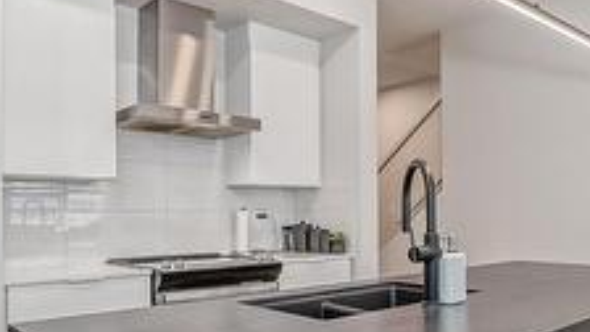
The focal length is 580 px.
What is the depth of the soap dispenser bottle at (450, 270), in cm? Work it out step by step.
Endpoints: (451, 237), (451, 305)
Actual span ≈ 22.0 cm
Span in pixels = 305 - 237 = 68 px
Distance = focal length * actual span / span in pixels = 580 * 22.0 / 68 = 187.6 cm
